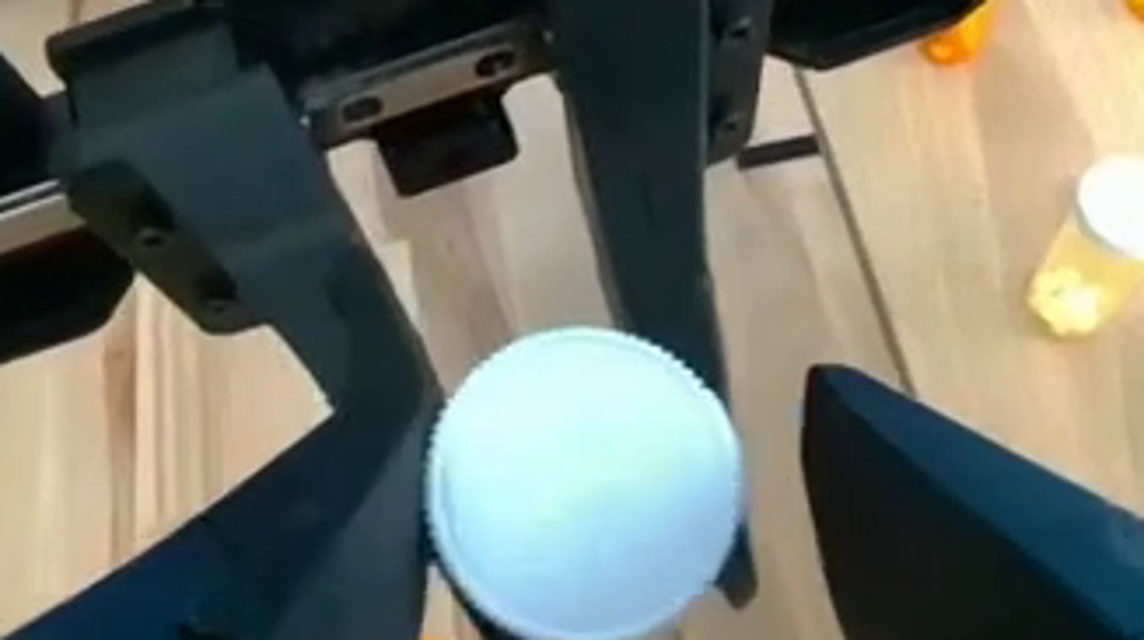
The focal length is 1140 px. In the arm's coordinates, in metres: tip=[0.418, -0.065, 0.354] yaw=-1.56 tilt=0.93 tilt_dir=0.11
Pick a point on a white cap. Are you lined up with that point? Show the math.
White cap: at (582, 494)
Spot straight below the gripper: (639, 410)
Offset right in the picture ≈ -0.005 m
Offset up in the picture ≈ -0.013 m
Picture right, in the arm's axes = (cos(yaw), sin(yaw)) = (cos(-1.56), sin(-1.56)) = (0.011, -1.000)
Picture up, in the arm's axes = (-sin(yaw), cos(yaw)) = (1.000, 0.011)
Move = offset right × picture right + offset up × picture up = -0.005 × (0.011, -1.000) + (-0.013) × (1.000, 0.011) = (-0.013, 0.005) m
Goal = tip + move = (0.418, -0.065) + (-0.013, 0.005) = (0.405, -0.060) m
Distance to move = √((-0.013)² + 0.005²) = 0.014 m
Lined up (within 0.02 m)? 0.014 < 0.02, so yes
